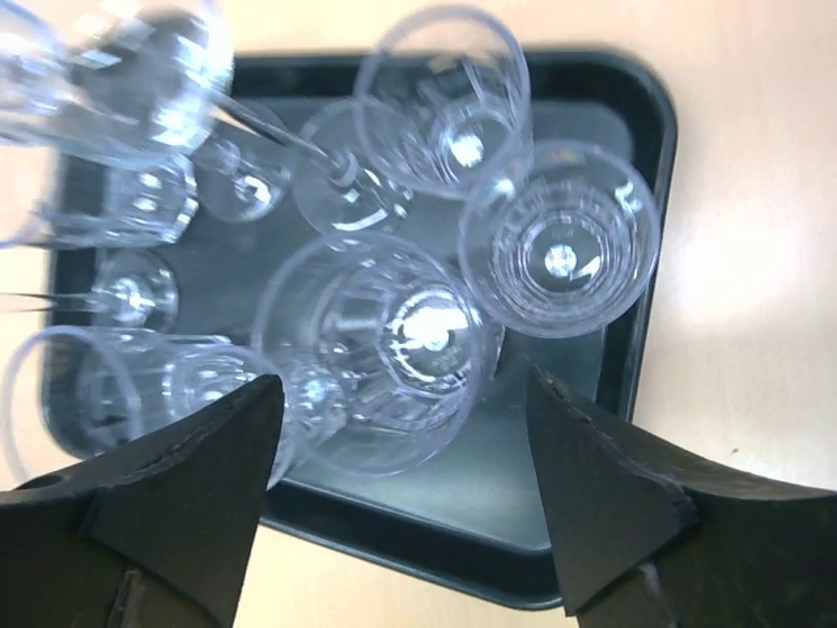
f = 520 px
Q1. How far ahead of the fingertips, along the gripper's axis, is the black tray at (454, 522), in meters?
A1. Measured along the approach axis, the fingertips are short of the black tray at (454, 522) by 0.007 meters.

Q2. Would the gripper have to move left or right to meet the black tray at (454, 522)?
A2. The lateral correction needed for the black tray at (454, 522) is to the right.

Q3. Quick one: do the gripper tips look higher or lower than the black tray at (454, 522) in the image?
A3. The gripper tips are higher in the image.

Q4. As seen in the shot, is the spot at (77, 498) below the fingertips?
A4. Yes.

